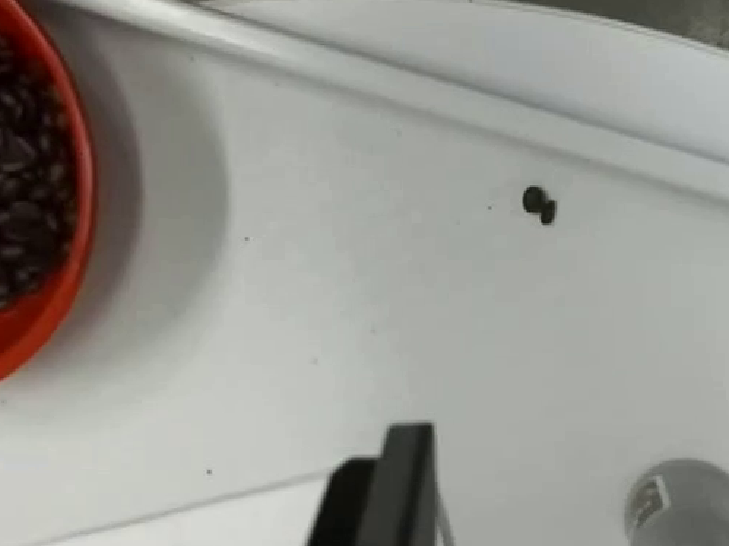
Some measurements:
So how far away from us is pixel (341, 413) in this picture? Answer in meters. Digits only.
Answer: 0.423
distance the tray at (373, 267) and pixel (29, 479)
Answer in meters. Digits only.
Answer: 0.172
Depth-wise, pixel (593, 151) or pixel (107, 259): which comes first?
Answer: pixel (593, 151)
Which would the camera see as farther away: pixel (595, 151) or pixel (252, 362)?
Answer: pixel (252, 362)
